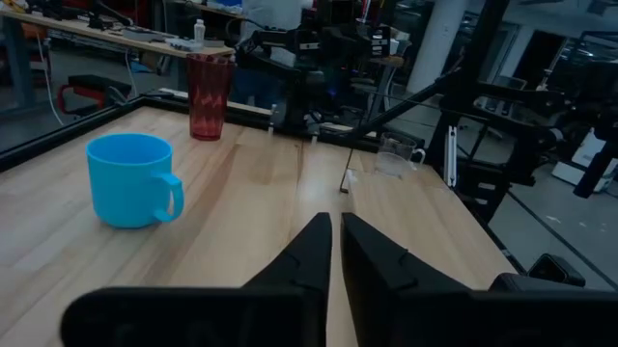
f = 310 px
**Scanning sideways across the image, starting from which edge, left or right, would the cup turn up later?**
right

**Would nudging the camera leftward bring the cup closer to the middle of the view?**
yes

